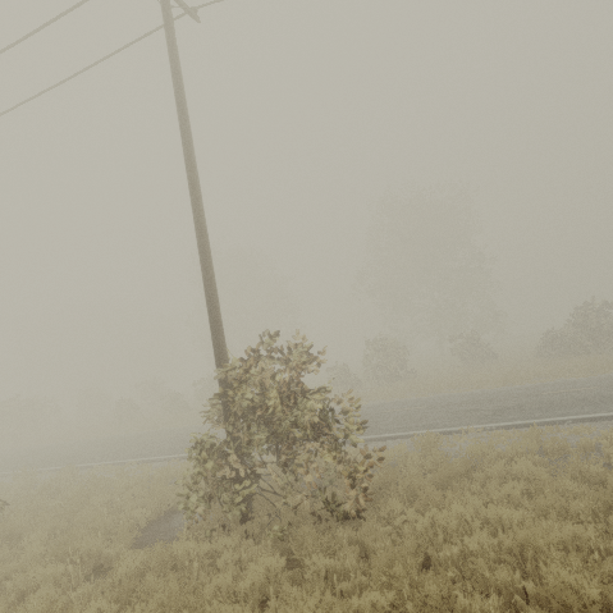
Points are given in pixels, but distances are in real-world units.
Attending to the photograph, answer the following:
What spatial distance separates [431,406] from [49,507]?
13.1 m

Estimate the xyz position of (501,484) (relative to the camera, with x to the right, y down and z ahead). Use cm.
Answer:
(378, 347, 809)

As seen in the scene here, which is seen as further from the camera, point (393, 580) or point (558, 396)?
point (558, 396)

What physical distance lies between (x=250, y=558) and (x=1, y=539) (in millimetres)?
6864

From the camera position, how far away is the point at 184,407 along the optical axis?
100.0 feet

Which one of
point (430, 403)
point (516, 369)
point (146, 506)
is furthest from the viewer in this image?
point (516, 369)

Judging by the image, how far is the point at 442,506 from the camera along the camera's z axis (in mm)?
7011

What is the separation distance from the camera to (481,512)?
22.6 ft

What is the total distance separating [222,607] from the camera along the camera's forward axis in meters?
4.81

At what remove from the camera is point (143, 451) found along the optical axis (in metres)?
17.3

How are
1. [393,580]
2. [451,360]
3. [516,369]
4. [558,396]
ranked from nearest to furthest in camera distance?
[393,580]
[558,396]
[516,369]
[451,360]

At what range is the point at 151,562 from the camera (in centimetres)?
688

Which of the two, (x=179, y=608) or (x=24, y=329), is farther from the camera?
(x=24, y=329)

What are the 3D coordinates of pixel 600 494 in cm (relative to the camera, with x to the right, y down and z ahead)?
(429, 275, 609)

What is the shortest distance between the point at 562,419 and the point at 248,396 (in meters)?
9.35

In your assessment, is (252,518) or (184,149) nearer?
(252,518)
